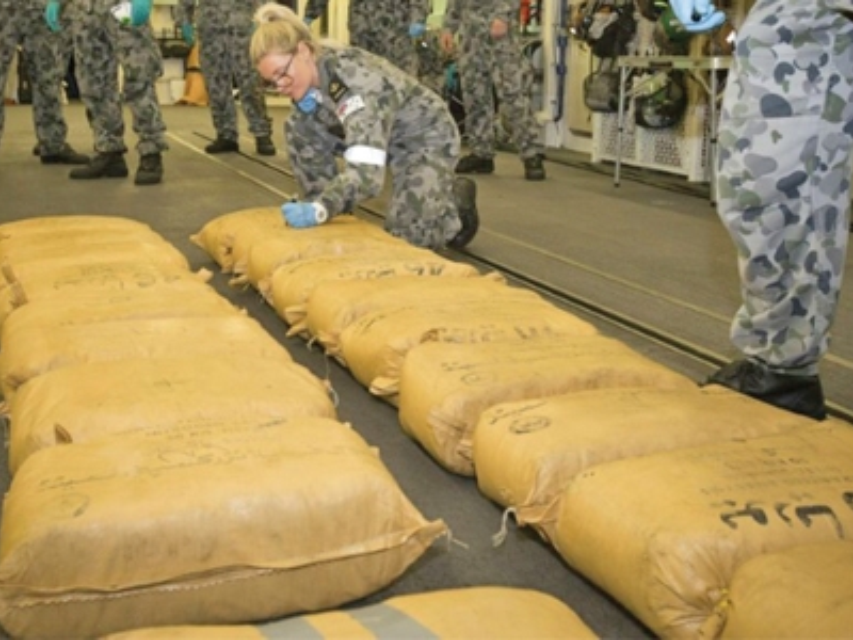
Question: camera to the black work boot at (773, 387) distance pls
Use m. Leave out the unit.
Answer: 3.65

